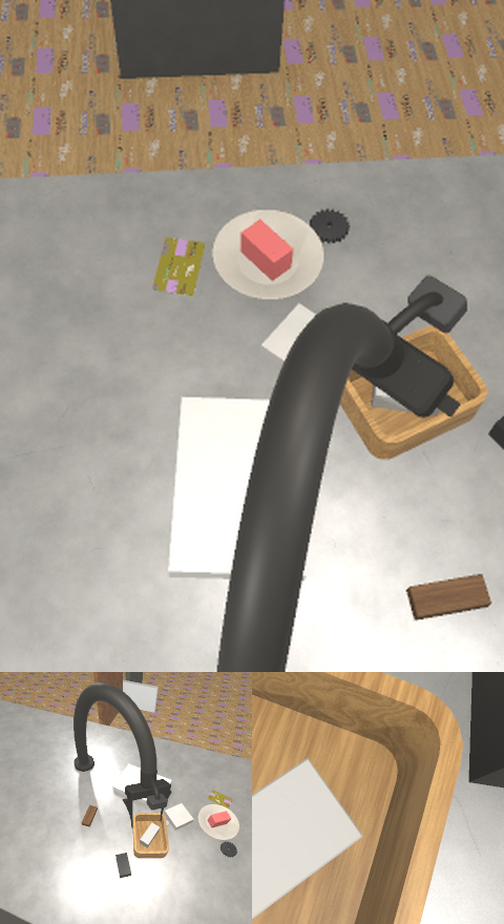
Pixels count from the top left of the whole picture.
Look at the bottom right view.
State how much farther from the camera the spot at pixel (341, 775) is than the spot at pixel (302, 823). From the camera, the spot at pixel (341, 775) is more distant than the spot at pixel (302, 823) by 1.5 in.
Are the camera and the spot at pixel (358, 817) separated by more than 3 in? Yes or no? yes
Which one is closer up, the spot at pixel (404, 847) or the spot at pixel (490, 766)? Of the spot at pixel (404, 847) and the spot at pixel (490, 766), nearest the camera position is the spot at pixel (404, 847).
